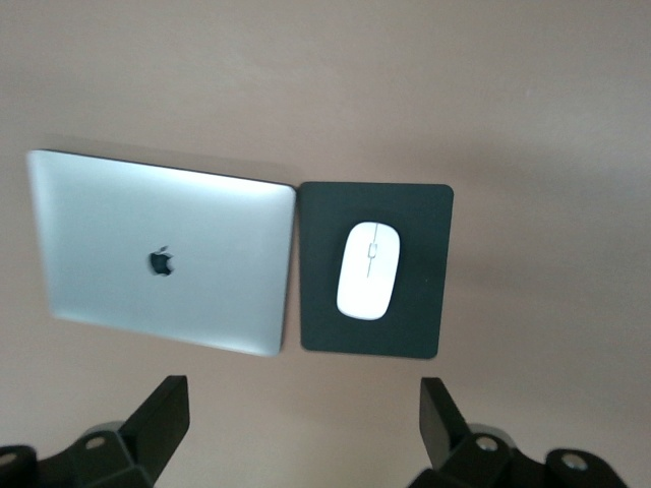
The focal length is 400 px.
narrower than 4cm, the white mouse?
no

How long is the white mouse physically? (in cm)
11.2

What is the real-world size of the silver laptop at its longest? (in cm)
30.3

